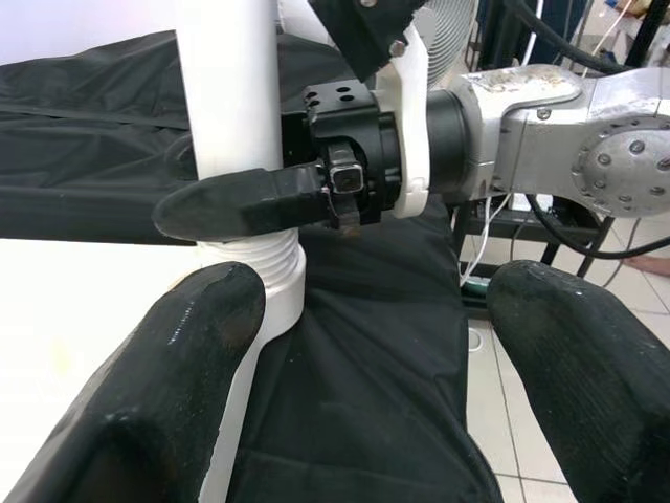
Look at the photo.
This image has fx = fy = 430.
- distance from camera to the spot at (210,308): 7.6 centimeters
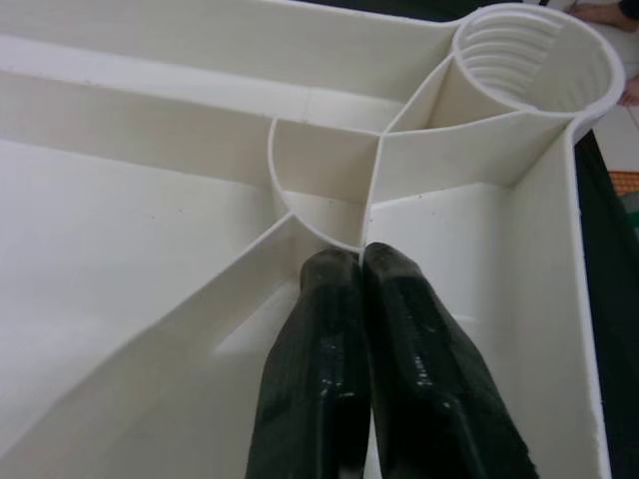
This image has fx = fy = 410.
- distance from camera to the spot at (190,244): 12.0 centimeters
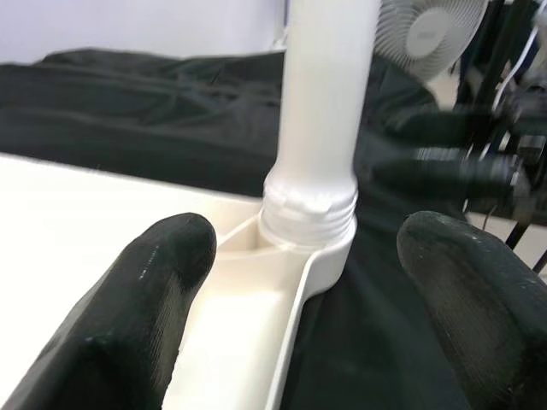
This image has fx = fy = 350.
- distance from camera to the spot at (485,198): 20.6 centimeters
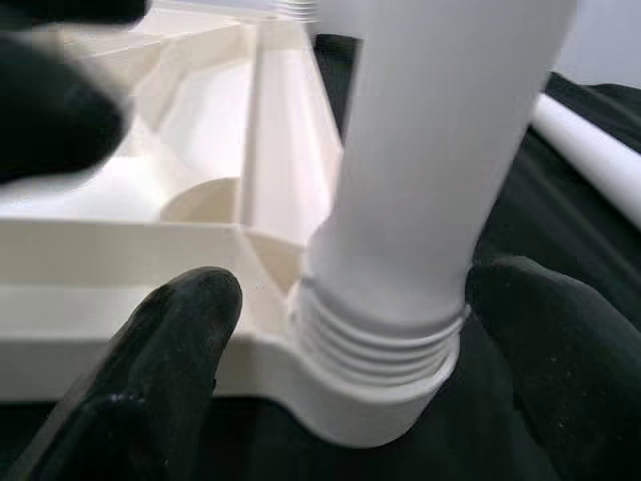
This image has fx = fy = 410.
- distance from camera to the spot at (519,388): 7.4 centimeters
